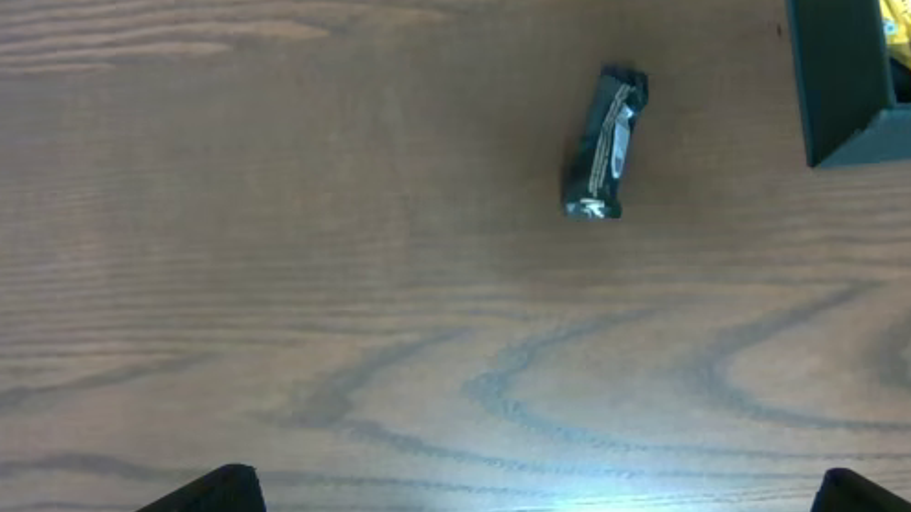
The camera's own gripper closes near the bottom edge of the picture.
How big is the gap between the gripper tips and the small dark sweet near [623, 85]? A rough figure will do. 26 centimetres
